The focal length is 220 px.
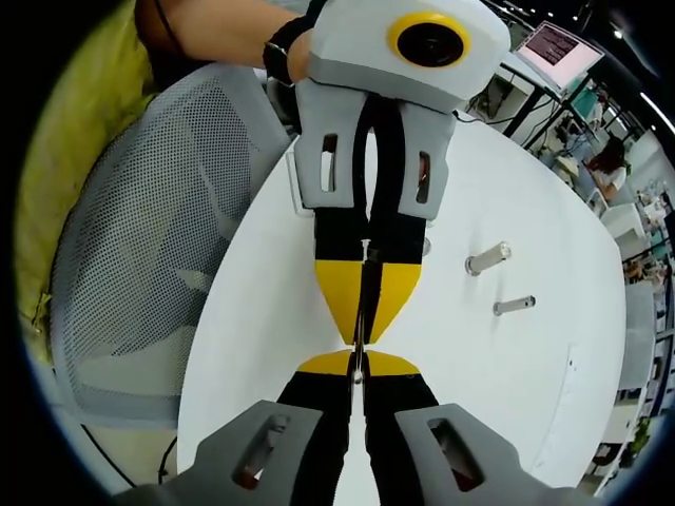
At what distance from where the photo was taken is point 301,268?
230mm

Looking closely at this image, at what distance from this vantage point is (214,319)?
7.80 inches

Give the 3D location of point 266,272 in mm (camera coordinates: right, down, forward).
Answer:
(-89, 18, 223)

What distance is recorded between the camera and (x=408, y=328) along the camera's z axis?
0.731 feet

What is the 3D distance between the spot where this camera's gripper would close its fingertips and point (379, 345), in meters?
0.096

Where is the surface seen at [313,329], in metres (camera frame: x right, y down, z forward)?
(-0.037, 0.074, 0.211)

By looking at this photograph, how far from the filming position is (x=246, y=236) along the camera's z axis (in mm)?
234

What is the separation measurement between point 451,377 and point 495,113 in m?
2.449

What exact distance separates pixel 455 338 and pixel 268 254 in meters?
0.229

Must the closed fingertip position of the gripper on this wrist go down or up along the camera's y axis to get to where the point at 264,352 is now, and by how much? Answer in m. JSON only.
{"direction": "down", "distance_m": 0.035}

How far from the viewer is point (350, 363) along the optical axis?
0.304 ft

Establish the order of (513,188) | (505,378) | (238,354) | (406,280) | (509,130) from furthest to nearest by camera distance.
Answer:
(509,130) > (513,188) > (505,378) > (238,354) > (406,280)

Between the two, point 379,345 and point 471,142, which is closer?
point 379,345

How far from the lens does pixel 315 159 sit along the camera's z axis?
88 mm

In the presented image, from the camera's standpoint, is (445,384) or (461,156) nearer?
(445,384)

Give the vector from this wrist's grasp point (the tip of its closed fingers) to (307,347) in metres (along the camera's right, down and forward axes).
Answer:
(-0.047, 0.029, 0.078)

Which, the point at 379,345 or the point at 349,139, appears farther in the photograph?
the point at 379,345

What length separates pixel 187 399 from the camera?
6.27 inches

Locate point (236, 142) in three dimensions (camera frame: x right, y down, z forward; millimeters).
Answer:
(-142, -140, 226)

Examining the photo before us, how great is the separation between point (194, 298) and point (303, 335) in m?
0.148

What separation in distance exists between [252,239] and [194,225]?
0.244 feet

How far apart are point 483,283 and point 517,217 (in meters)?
0.159

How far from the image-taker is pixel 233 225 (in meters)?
0.265

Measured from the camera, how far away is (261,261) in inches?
8.90

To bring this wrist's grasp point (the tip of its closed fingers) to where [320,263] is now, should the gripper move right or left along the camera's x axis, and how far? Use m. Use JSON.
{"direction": "left", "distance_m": 0.018}

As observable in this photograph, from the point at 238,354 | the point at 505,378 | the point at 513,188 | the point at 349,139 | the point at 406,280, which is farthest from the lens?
the point at 513,188

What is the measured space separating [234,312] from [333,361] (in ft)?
0.524
